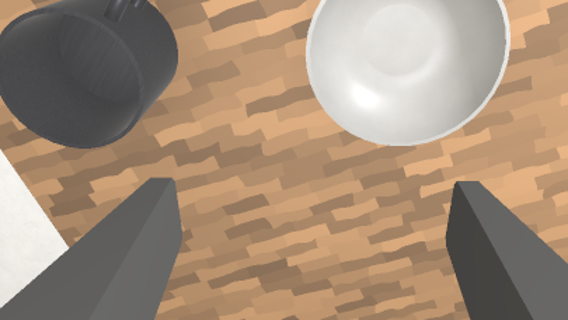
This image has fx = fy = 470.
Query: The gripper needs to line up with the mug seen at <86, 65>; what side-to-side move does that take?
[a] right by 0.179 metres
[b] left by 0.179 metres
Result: b
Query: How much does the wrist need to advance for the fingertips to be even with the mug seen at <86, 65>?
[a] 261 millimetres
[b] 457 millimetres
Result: a
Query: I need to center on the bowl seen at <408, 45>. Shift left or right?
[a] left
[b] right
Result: b
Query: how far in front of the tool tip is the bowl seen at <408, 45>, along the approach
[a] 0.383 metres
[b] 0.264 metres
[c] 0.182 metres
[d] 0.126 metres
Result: b
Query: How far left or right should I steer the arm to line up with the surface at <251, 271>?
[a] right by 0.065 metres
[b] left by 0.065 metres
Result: b
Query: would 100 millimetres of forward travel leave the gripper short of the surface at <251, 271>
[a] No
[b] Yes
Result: b
